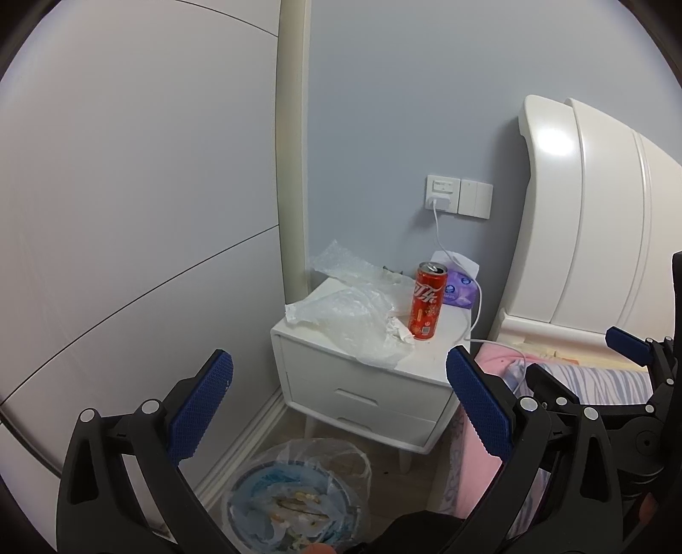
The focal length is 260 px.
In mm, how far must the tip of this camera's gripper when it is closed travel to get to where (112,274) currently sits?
402

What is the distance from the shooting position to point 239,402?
677 mm

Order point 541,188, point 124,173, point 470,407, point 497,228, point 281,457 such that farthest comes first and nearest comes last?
point 497,228
point 281,457
point 541,188
point 124,173
point 470,407

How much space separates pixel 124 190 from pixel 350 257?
564mm

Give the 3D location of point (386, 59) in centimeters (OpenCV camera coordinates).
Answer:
(12.4, -56.2, 49.3)

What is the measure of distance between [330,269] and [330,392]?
1.069ft

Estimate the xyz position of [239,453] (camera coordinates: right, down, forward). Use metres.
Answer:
(-0.309, 0.548, 0.647)

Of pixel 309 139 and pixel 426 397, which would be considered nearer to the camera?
pixel 426 397

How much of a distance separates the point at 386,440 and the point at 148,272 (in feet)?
2.06

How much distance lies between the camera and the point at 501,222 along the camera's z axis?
22.12 inches

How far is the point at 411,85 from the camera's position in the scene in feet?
1.66

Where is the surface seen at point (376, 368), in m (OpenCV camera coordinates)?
(0.068, 0.161, 0.443)

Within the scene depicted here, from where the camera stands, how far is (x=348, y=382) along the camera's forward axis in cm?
50.1

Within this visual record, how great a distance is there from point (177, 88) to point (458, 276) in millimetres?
718

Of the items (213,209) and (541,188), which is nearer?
(541,188)

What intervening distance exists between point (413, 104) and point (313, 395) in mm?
751

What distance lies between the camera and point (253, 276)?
2.175 ft

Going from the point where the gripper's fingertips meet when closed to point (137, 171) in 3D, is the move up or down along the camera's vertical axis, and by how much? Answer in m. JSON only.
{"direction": "up", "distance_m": 0.208}

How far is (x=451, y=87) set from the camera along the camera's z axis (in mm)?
470

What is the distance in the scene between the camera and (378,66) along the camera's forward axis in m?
0.51

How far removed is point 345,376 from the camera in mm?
492

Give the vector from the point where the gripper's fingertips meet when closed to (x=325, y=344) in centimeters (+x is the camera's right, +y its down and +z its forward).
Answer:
(-2.3, 8.9, 35.0)

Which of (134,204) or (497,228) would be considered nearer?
(134,204)

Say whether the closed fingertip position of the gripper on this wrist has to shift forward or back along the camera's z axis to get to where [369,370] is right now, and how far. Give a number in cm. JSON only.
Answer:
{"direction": "forward", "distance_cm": 32.3}

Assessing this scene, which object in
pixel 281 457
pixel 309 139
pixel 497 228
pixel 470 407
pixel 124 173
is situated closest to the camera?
pixel 470 407

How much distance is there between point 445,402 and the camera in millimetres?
413

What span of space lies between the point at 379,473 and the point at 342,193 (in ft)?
2.88
